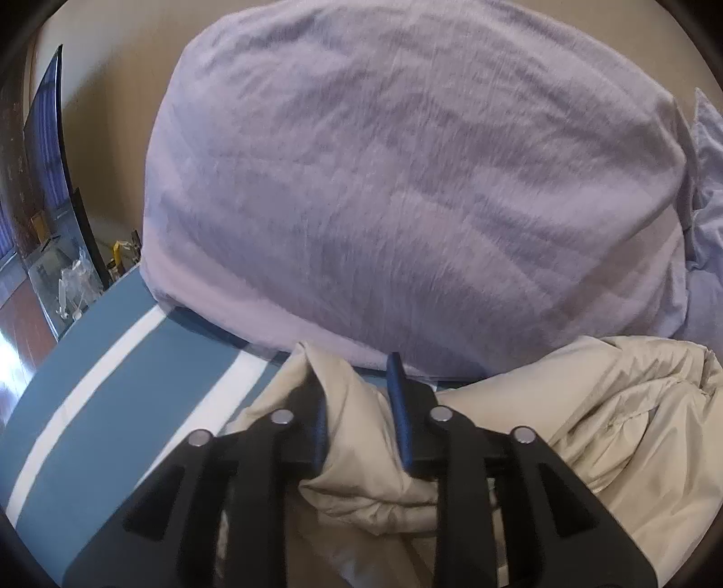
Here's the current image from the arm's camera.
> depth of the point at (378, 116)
That's 133 mm.
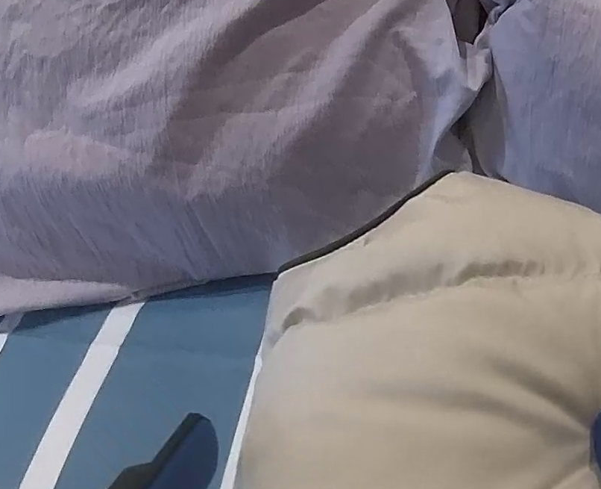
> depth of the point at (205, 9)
That's 257 mm.
